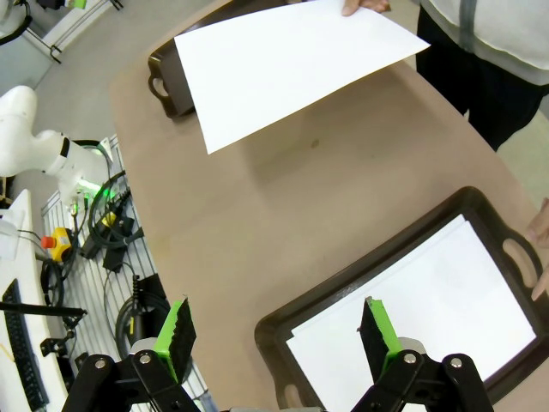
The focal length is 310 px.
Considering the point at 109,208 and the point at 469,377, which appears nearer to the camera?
the point at 469,377

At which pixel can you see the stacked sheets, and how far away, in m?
(421, 317), 0.379 m

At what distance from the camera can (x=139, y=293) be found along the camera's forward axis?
64.9cm

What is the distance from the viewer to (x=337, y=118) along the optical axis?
0.508 metres

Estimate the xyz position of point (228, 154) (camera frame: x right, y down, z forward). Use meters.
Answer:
(-0.088, -0.111, 0.554)

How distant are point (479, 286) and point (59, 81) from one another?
160.24 inches

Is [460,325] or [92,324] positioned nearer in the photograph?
[460,325]

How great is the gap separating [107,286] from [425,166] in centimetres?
79.1

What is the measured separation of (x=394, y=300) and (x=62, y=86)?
379.4 cm

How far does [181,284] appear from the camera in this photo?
0.508 meters

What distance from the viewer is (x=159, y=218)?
562 mm

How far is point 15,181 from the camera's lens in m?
2.373

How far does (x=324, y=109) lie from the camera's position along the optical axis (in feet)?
1.709

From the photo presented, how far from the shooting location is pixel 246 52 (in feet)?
1.232

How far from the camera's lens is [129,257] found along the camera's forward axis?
0.729m

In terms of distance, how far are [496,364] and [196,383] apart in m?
0.580

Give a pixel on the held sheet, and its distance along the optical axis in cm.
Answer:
(283, 59), 36.1 cm

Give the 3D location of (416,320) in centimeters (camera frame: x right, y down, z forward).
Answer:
(19.2, 14.4, 38.0)

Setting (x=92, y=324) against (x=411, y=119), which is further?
(x=92, y=324)
